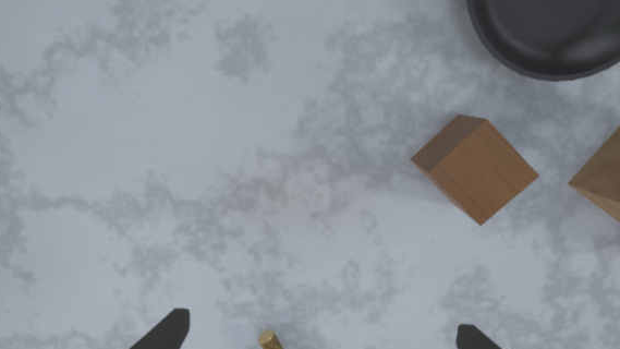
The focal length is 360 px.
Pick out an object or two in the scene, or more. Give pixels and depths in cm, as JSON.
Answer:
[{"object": "block", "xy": [474, 167], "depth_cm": 18.5}, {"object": "bowl", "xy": [558, 20], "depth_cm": 19.7}]

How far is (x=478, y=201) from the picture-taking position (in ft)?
0.620

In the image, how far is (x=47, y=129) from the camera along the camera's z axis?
21.3cm

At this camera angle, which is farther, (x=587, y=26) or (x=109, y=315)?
(x=109, y=315)

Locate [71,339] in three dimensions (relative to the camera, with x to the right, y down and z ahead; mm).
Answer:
(-167, 115, 247)

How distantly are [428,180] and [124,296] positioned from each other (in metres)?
0.213

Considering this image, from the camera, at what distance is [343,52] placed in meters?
0.204

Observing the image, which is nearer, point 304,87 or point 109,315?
point 304,87

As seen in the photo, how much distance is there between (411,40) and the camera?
203 mm

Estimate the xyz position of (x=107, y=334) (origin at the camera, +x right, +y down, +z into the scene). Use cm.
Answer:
(-14.0, 11.0, 24.6)

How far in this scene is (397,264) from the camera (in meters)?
0.235

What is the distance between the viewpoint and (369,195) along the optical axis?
0.224 metres

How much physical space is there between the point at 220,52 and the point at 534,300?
0.252m

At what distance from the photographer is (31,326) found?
245mm

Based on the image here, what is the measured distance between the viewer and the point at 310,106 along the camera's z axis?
0.692 ft

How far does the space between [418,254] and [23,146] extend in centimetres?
25.6

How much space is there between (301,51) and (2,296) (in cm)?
25.7
